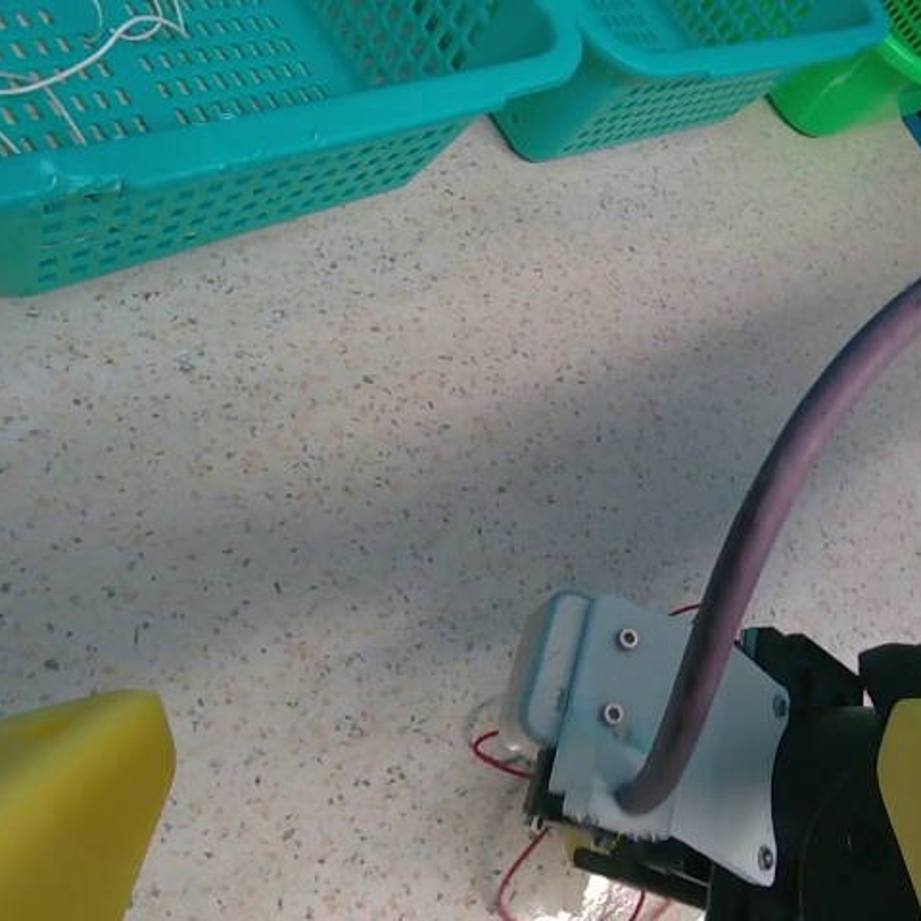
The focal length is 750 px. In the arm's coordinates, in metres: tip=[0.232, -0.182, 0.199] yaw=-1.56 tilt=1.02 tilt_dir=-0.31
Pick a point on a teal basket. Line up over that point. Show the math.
Teal basket: at (315, 71)
Where the gripper would land: (269, 792)
Error right in the image ≈ -0.031 m, after correcting for the viewing angle (in raw pixels, the point is right of the landing spot)
Error up in the image ≈ 0.324 m
Image right, in the arm's axes = (cos(yaw), sin(yaw)) = (cos(-1.56), sin(-1.56)) = (0.011, -1.000)
Image up, in the arm's axes = (-sin(yaw), cos(yaw)) = (1.000, 0.011)
Move = error right × image right + error up × image up = -0.031 × (0.011, -1.000) + 0.324 × (1.000, 0.011) = (0.324, 0.035) m
Target = tip + move = (0.232, -0.182) + (0.324, 0.035) = (0.556, -0.147) m
Distance to move = √(0.324² + 0.035²) = 0.326 m
Lined up before the move (within 0.02 m)? 0.326 ≥ 0.02, so no
